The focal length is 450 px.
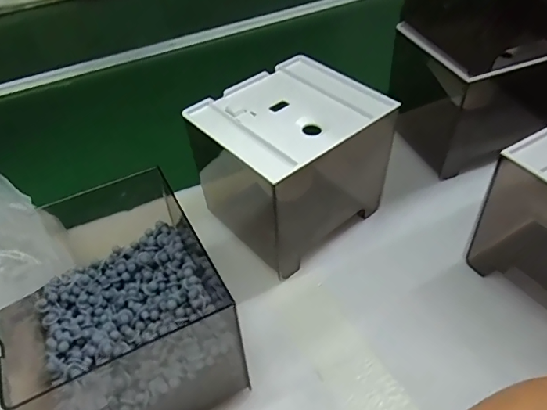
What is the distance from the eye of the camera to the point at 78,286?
1.266ft

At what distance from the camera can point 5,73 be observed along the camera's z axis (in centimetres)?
122.3

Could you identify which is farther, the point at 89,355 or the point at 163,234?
the point at 163,234

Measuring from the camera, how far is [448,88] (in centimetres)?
49.7

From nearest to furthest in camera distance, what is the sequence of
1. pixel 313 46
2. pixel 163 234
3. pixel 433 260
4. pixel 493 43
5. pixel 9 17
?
1. pixel 163 234
2. pixel 433 260
3. pixel 493 43
4. pixel 313 46
5. pixel 9 17

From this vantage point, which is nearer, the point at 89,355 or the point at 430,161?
the point at 89,355

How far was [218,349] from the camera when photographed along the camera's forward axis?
1.030ft

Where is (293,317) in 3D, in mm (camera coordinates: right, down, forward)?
(18, 106, 420)

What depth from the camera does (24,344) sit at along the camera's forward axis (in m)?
0.352

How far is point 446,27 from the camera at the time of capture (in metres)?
0.600

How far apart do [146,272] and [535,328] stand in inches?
13.70

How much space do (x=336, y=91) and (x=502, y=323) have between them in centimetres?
26.9

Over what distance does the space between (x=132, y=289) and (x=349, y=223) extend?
0.255 m

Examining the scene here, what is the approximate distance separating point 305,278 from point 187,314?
0.456 feet

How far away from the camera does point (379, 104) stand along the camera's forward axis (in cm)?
41.8

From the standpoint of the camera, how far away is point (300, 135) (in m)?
0.402

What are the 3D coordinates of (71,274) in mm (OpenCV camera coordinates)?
(-177, 61, 391)

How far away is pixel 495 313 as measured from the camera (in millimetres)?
418

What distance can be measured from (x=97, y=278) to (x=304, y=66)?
0.297 metres

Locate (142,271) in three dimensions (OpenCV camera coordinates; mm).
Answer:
(-116, 59, 395)

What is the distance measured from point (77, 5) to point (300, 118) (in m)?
1.019

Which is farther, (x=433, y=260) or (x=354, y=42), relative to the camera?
(x=354, y=42)

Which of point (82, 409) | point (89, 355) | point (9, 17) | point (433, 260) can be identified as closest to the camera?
point (82, 409)
